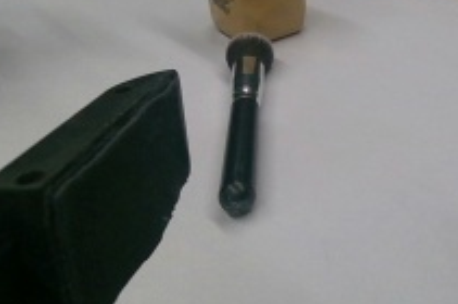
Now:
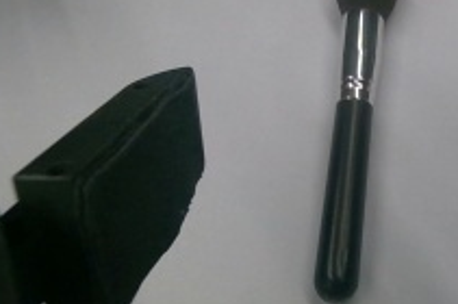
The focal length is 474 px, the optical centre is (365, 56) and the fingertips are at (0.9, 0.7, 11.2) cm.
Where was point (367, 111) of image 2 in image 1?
[255, 107]
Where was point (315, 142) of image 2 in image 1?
[214, 139]
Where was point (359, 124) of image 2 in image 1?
[248, 110]
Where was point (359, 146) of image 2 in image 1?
[249, 120]
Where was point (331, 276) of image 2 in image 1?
[233, 190]
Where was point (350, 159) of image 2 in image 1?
[242, 126]
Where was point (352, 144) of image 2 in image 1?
[243, 118]
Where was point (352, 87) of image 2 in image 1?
[242, 92]
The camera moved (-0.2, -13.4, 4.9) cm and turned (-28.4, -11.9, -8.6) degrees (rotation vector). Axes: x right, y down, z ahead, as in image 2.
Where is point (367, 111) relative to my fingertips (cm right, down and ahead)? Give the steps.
In image 1: (255, 107)
Lens distortion: small
With the camera's turn undone = (255, 107) rotated by (28.4, 11.9, 8.6) degrees = (364, -147)
Disparity in y = -147 - 111 = -258 px
Pixels from centre = -147 - 56 = -203 px
Depth = (focal length * move down - pixels from centre * move ahead) / disparity = (474 * (-13.4) - (-203) * 4.9) / (-258) = (-6351.6 - (-994.7)) / (-258) = -5356.9 / (-258) = 20.8 cm
Right of the camera = (x - centre x) * depth / focal length = (367 - 365) * 20.8 / 474 = 0.1 cm
Down from the camera = (y - centre y) * depth / focal length = (111 - 56) * 20.8 / 474 = 2.4 cm
From the fingertips = (right, down, depth) - fingertips = (0.1, 2.4, 20.8) - (0.9, 0.7, 11.2) = (-0.8, 1.7, 9.6) cm
Would closing now pinch that exact spot? no
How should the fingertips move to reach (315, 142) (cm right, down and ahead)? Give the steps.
In image 1: (214, 139)
Lens distortion: small
With the camera's turn undone = (214, 139) rotated by (28.4, 11.9, 8.6) degrees = (322, -117)
Disparity in y = -117 - 142 = -259 px
Pixels from centre = -117 - 56 = -173 px
Depth = (focal length * move down - pixels from centre * move ahead) / disparity = (474 * (-13.4) - (-173) * 4.9) / (-259) = (-6351.6 - (-847.7)) / (-259) = -5503.9 / (-259) = 21.3 cm
Right of the camera = (x - centre x) * depth / focal length = (315 - 365) * 21.3 / 474 = -2.2 cm
Down from the camera = (y - centre y) * depth / focal length = (142 - 56) * 21.3 / 474 = 3.9 cm
From the fingertips = (right, down, depth) - fingertips = (-2.2, 3.9, 21.3) - (0.9, 0.7, 11.2) = (-3.1, 3.2, 10.1) cm
Would closing now pinch that exact spot? no
